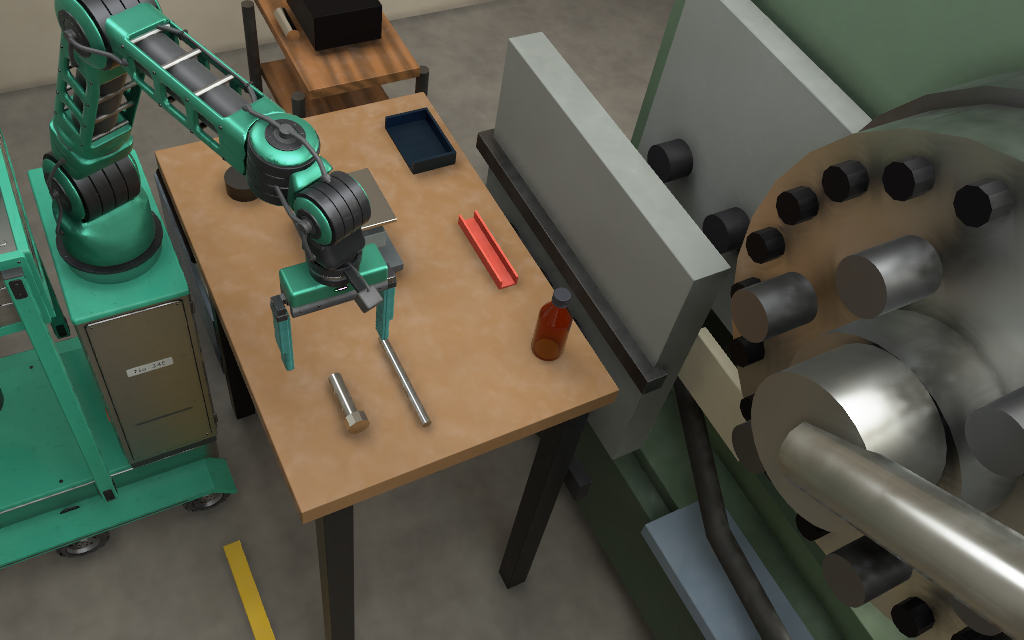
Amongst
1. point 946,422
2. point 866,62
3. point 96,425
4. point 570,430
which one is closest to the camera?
point 946,422

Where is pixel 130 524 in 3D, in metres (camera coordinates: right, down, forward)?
(-0.911, 0.488, 2.188)

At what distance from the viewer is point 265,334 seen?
149.9cm

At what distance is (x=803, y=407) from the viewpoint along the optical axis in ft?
3.140

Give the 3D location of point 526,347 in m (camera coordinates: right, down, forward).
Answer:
(0.025, 0.047, 1.553)

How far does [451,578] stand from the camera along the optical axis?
7.261 ft

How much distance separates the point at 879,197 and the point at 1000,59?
0.886 ft

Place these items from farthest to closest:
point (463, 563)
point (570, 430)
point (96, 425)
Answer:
point (463, 563) > point (96, 425) > point (570, 430)

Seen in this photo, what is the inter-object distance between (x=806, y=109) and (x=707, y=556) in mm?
924

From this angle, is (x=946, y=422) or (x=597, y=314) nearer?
(x=946, y=422)

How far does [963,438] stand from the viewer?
3.078 ft

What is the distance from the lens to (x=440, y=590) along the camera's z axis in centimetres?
219.2

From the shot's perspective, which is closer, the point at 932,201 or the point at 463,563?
the point at 932,201

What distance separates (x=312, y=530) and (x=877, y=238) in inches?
63.30

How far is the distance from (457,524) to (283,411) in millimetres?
981

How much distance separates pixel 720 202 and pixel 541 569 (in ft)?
3.588

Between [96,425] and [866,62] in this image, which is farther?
[96,425]

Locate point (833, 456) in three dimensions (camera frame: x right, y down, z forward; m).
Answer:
(0.314, 0.133, 0.896)

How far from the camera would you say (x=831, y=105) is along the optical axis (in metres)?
1.312

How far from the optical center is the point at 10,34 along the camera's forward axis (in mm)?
2863

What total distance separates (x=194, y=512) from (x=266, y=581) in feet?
0.840

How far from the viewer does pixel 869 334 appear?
1.010 metres

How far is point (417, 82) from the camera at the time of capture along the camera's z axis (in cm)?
243.2
